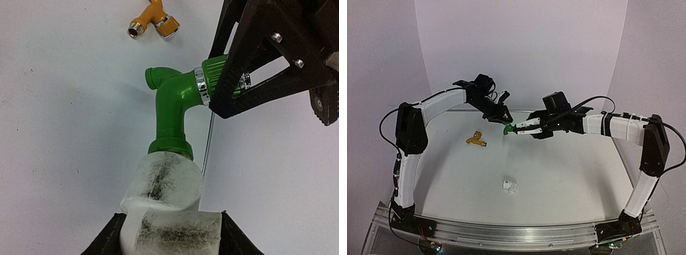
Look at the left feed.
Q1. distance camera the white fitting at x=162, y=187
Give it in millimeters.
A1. 80

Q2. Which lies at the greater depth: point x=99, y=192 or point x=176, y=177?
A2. point x=99, y=192

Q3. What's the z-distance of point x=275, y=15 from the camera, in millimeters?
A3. 72

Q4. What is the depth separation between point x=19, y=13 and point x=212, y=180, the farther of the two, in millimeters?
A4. 363

